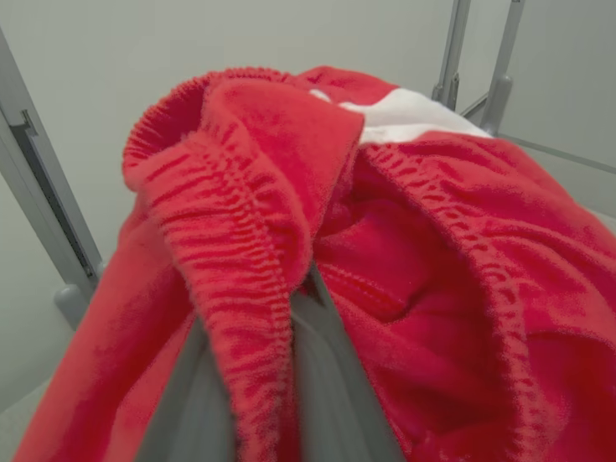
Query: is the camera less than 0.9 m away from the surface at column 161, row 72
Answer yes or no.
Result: Yes
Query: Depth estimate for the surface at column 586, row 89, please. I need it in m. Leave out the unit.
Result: 1.012
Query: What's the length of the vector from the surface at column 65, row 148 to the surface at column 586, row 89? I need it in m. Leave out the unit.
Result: 1.126
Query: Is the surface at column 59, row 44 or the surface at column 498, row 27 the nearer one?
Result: surface at column 59, row 44
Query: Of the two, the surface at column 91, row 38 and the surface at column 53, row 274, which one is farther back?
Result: surface at column 53, row 274
